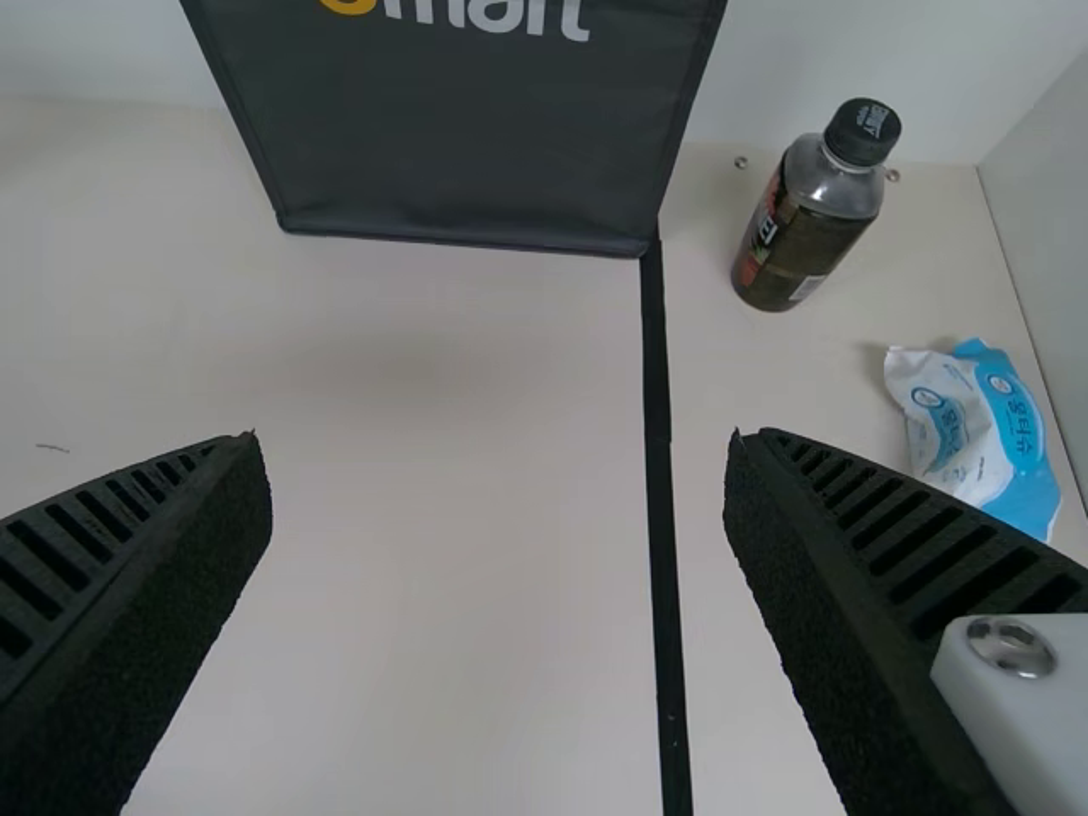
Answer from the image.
**Question:** Scrolling through this picture from its upper end, which of the packet located at 976,434 or the bottle located at 825,191 do you come across first?
**Answer:** The bottle

**Question:** Pushing the packet located at 976,434 leftward: does that bring it nearer the image centre?
**Answer:** Yes

